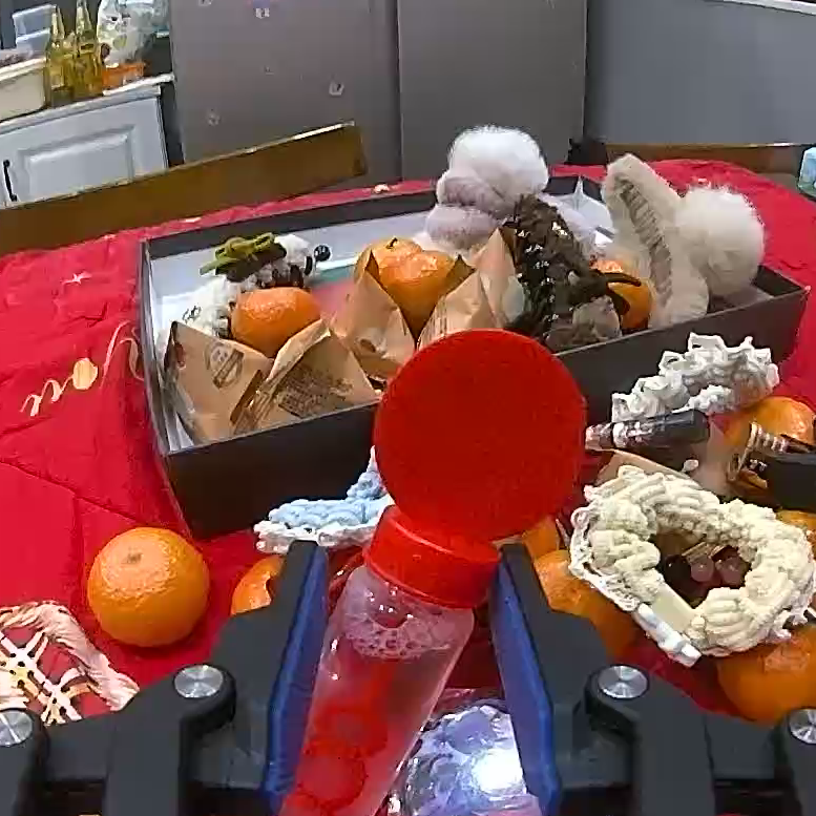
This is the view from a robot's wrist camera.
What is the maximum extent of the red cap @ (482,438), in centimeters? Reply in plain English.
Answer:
The real-world length of the red cap @ (482,438) comes to approximately 4.7 cm.
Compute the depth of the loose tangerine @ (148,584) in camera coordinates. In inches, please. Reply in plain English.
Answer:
The range from the camera to the loose tangerine @ (148,584) is 6.6 in.
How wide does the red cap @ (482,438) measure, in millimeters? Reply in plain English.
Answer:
The estimated width of the red cap @ (482,438) is 34 mm.
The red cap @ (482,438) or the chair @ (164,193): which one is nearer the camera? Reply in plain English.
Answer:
Depth-wise, of the red cap @ (482,438) and the chair @ (164,193), the nearer is the red cap.
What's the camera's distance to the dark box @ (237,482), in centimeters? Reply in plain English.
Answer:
Relative to the camera, the dark box @ (237,482) sits at a depth of 20.5 cm.
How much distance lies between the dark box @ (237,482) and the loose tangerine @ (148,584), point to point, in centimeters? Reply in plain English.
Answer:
The distance separating the dark box @ (237,482) and the loose tangerine @ (148,584) is roughly 4.9 cm.
